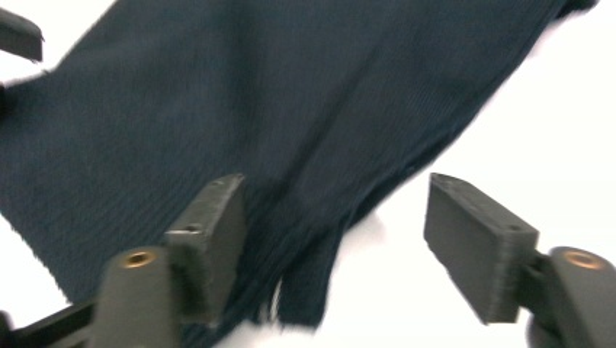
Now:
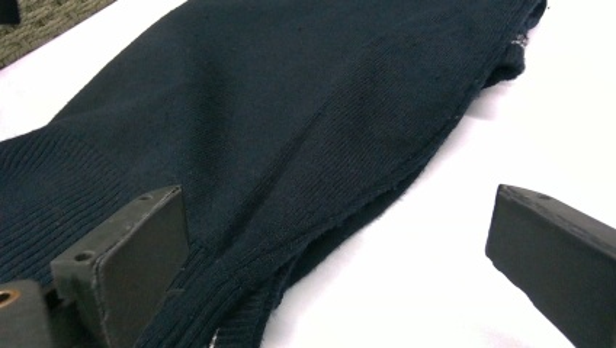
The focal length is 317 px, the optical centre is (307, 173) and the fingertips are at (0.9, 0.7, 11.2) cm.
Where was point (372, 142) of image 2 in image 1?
[433, 81]
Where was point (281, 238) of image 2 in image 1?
[346, 182]
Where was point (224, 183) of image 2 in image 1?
[270, 125]
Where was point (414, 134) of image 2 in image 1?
[476, 71]
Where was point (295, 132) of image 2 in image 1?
[347, 70]
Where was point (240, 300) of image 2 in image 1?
[309, 246]
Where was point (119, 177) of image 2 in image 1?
[148, 119]
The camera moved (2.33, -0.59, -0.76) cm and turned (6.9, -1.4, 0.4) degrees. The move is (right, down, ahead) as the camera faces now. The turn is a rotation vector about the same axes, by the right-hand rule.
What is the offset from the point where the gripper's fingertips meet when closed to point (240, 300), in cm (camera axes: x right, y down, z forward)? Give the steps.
Same point in image 1: (309, 246)
Lens distortion: small
Corrected for the turn = (309, 246) rotated by (-6.9, 1.4, -0.4) degrees = (318, 288)
Disparity in x = 318 - 240 = 78 px
Pixels from centre = 318 - 307 = 11 px
Depth = (focal length · move right - pixels from centre · move ahead) / disparity = (317 · 2.33 - 11 · (-0.76)) / 78 = (738.61 - (-8.36)) / 78 = 746.97 / 78 = 9.6 cm
Right of the camera = (x - centre x) · depth / focal length = (240 - 307) · 9.6 / 317 = -2.0 cm
Down from the camera = (y - centre y) · depth / focal length = (300 - 173) · 9.6 / 317 = 3.8 cm
Offset = (right, down, depth) - fingertips = (-2.0, 3.8, 9.6) - (0.9, 0.7, 11.2) = (-2.9, 3.1, -1.6) cm
Would the fingertips close on that exact spot? no
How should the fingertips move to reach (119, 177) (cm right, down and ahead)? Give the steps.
Same point in image 1: (148, 119)
Lens distortion: small
Corrected for the turn = (148, 119) rotated by (-6.9, 1.4, -0.4) degrees = (159, 159)
Disparity in x = 159 - 119 = 40 px
Pixels from centre = 159 - 307 = -148 px
Depth = (focal length · move right - pixels from centre · move ahead) / disparity = (317 · 2.33 - (-148) · (-0.76)) / 40 = (738.61 - 112.48) / 40 = 626.13 / 40 = 15.7 cm
Right of the camera = (x - centre x) · depth / focal length = (119 - 307) · 15.7 / 317 = -9.3 cm
Down from the camera = (y - centre y) · depth / focal length = (177 - 173) · 15.7 / 317 = 0.2 cm
Offset = (right, down, depth) - fingertips = (-9.3, 0.2, 15.7) - (0.9, 0.7, 11.2) = (-10.2, -0.5, 4.5) cm
Would the fingertips close on that exact spot? no
